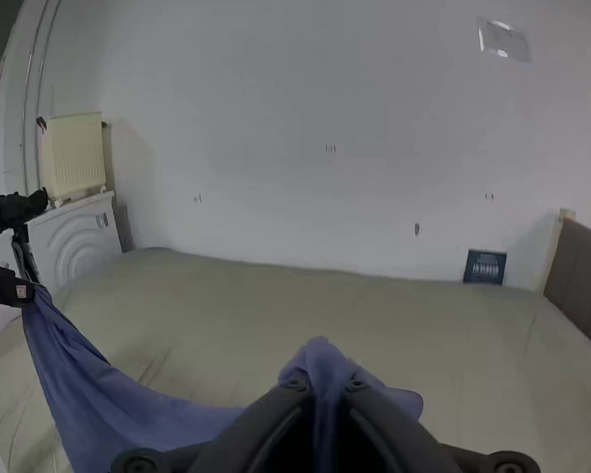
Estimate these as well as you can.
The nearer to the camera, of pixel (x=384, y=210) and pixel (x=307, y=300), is pixel (x=307, y=300).
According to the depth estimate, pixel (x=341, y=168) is 91.4 centimetres from the camera.
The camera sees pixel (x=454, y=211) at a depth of 81.3 centimetres.
